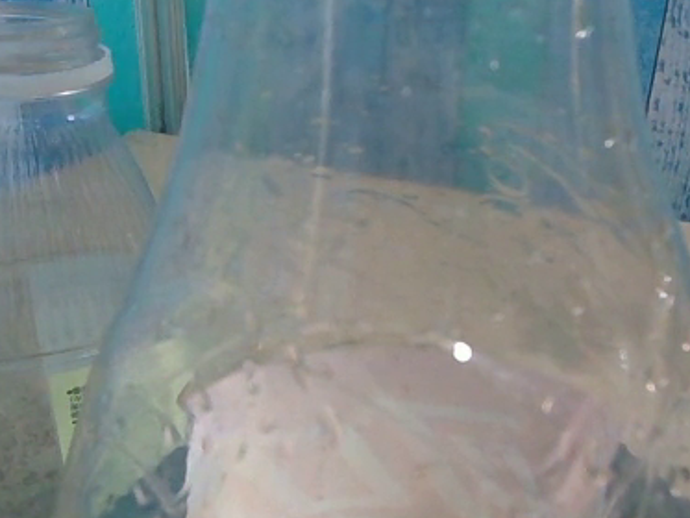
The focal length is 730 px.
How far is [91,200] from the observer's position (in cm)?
18.3

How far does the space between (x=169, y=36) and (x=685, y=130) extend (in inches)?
19.73

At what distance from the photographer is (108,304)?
0.623ft

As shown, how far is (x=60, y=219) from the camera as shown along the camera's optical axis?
0.18 metres

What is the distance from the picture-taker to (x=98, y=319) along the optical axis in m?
0.19

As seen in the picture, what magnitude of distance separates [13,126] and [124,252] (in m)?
0.04

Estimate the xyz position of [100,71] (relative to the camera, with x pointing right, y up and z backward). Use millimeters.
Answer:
(-59, 45, -177)

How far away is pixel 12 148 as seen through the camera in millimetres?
170

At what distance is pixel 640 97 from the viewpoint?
59.1cm

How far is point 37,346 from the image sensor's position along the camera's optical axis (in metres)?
0.18

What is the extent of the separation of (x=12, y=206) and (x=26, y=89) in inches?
1.11

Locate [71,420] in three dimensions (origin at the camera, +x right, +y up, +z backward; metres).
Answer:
(-0.071, -0.042, -0.194)

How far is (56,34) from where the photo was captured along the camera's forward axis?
168 mm

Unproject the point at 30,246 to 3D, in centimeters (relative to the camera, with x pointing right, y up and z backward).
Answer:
(-7.5, 0.3, -17.8)

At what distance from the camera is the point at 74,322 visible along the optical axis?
0.611ft

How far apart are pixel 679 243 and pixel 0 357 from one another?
0.47m

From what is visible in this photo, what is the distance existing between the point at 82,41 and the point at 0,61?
0.02 m
